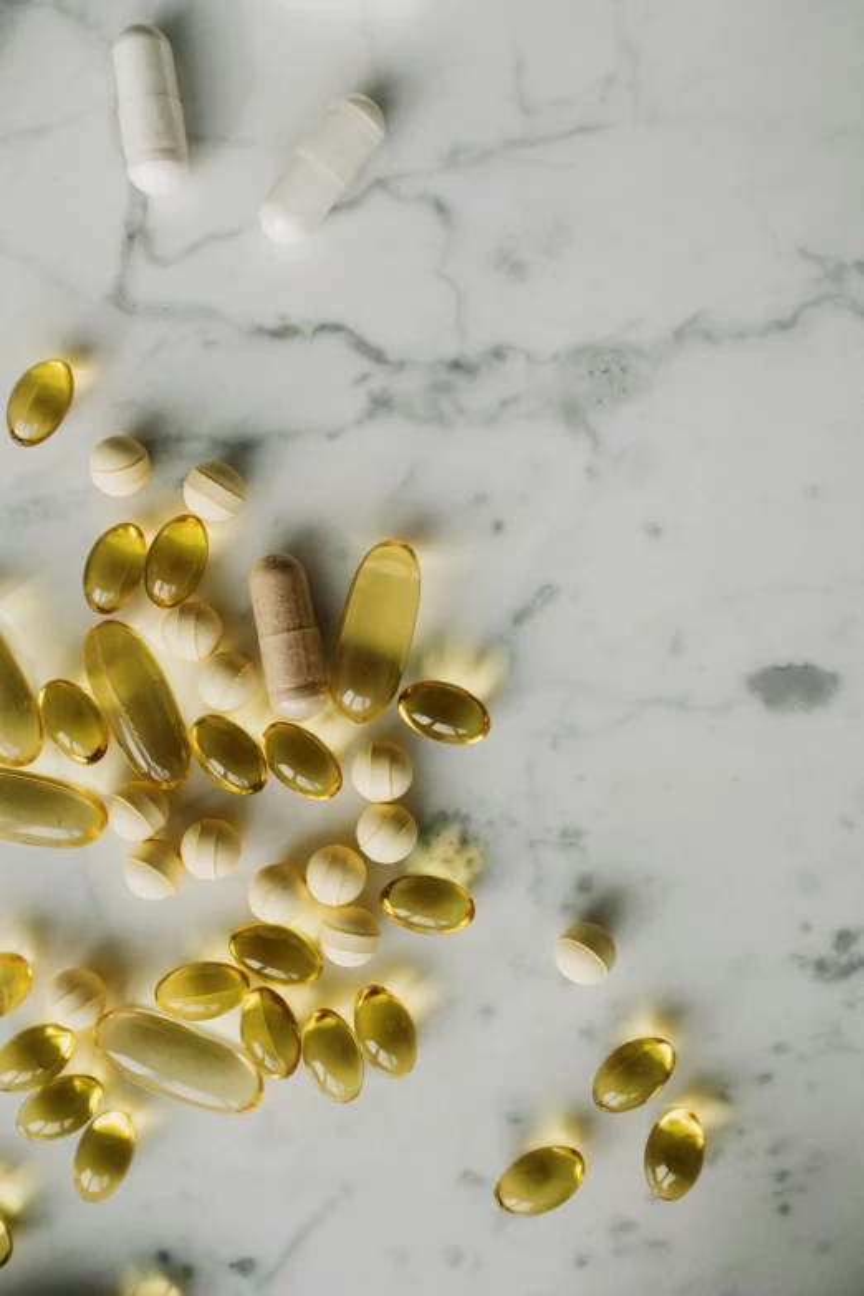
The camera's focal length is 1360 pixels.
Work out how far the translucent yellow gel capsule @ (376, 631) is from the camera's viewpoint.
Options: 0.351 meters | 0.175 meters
0.175 meters
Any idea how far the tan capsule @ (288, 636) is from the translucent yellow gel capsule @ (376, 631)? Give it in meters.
0.011 meters
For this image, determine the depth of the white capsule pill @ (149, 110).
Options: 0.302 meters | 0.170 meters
0.170 meters
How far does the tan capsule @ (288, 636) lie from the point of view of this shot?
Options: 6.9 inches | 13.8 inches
6.9 inches
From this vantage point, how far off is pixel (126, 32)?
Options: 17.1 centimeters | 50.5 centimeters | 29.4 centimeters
17.1 centimeters
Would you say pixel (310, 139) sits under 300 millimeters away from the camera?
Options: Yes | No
Yes
